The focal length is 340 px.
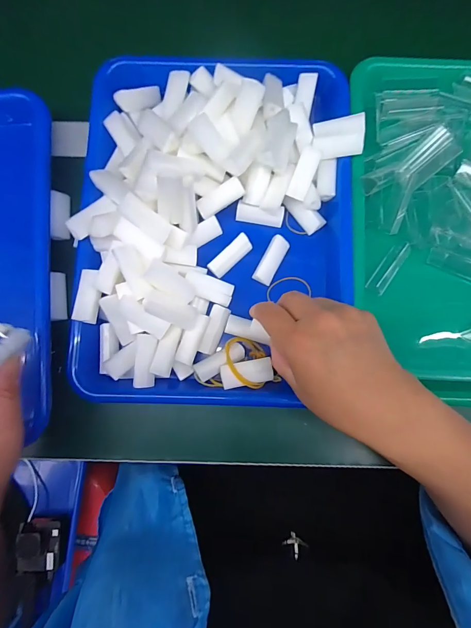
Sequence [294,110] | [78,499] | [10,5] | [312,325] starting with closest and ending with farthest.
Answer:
[312,325] → [294,110] → [10,5] → [78,499]

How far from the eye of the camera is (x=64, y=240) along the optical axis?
0.342 metres

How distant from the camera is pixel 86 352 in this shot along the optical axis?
303 mm

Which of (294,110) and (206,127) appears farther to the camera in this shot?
(294,110)

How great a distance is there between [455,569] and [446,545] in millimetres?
24

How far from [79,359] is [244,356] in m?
0.146

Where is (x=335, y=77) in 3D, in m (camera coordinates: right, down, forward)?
(0.096, -0.228, 0.327)

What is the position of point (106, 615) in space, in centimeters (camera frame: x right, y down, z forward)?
(-7.2, 16.9, 18.9)

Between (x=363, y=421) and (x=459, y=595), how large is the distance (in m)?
0.112

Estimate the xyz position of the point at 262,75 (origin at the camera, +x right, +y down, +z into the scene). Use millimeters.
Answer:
(26, -227, 322)

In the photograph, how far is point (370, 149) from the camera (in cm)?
33.5

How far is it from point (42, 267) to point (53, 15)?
456 millimetres

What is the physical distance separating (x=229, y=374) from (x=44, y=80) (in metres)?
0.562

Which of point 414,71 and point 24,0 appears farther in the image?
point 24,0

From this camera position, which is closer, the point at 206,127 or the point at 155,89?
the point at 206,127

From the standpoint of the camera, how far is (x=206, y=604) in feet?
0.610

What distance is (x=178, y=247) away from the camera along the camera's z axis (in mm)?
307

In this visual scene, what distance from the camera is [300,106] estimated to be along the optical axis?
0.318 meters

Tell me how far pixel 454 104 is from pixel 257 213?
22.6 centimetres

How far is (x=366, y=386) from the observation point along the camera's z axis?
0.701ft

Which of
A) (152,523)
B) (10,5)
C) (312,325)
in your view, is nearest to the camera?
(312,325)

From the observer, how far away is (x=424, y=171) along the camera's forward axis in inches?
12.76

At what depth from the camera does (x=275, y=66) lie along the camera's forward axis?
0.321 m
